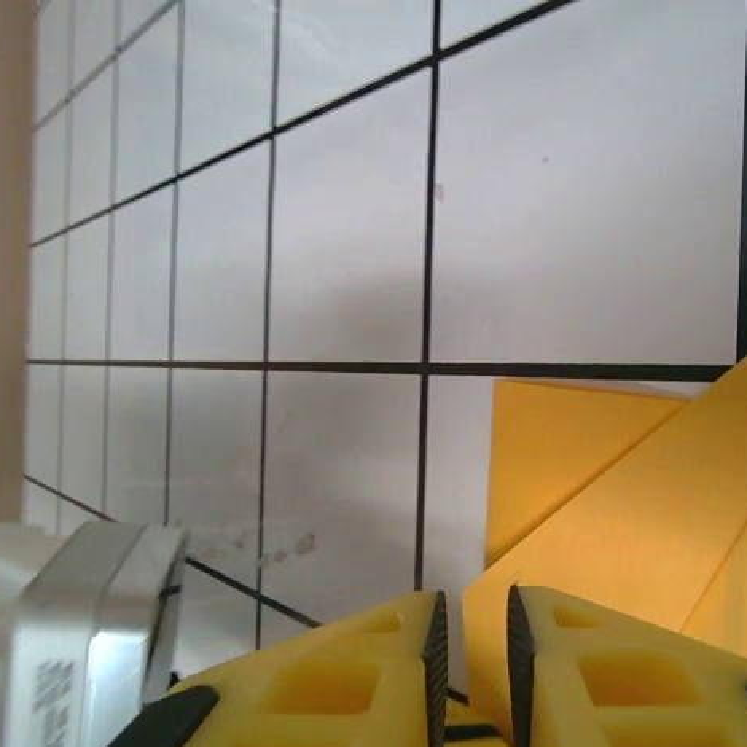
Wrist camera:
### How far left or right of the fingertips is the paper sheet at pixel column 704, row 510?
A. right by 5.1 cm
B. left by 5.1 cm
A

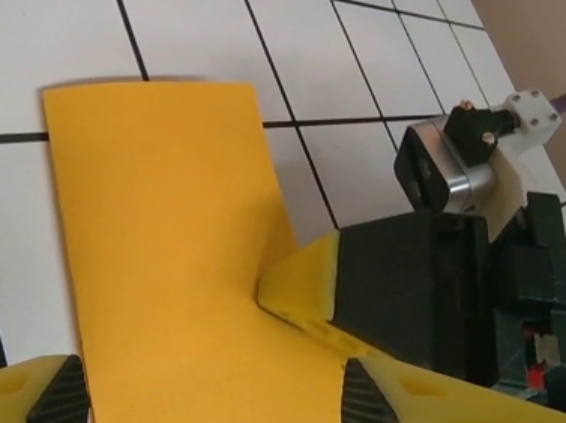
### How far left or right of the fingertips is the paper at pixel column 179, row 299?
Left by 1.3 cm.

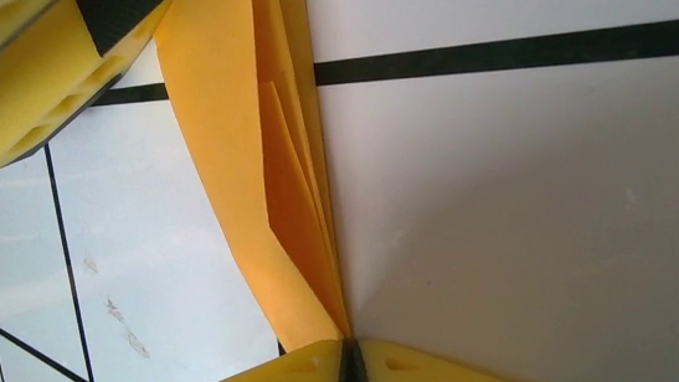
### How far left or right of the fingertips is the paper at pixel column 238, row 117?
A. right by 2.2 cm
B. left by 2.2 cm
B

